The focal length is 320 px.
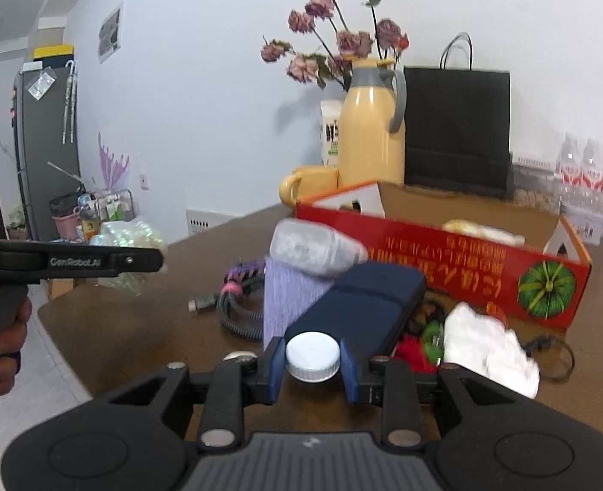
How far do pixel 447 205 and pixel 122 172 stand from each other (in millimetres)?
1795

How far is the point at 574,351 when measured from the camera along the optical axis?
0.627 ft

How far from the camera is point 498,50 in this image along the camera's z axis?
22.11 inches

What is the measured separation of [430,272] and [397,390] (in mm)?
249

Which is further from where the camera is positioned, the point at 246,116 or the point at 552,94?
the point at 246,116

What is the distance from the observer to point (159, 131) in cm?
135.4

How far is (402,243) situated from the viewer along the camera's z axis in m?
0.309

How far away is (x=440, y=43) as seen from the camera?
0.640 metres

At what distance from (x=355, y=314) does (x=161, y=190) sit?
1.492 m

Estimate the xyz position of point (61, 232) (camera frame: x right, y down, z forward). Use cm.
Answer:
(-181.9, -13.5, 189.8)

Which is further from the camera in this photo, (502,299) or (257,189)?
(257,189)

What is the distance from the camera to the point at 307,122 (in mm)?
934

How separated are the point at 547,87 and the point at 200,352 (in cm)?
86.7

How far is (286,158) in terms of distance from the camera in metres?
1.014

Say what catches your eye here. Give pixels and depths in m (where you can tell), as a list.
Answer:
- lilac knitted cloth (288,299): 0.259 m
- black paper bag (456,122): 0.601 m
- coiled grey cable (233,305)
- dark blue zipped case (358,303): 0.223 m
- cloudy plastic tub (312,249): 0.276 m
- small white ribbed bottle cap (312,356): 0.126 m

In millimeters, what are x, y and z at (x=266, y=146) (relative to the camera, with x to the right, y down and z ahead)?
(-120, -337, 1045)

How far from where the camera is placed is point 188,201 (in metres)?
1.368

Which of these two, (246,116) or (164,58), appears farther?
(164,58)
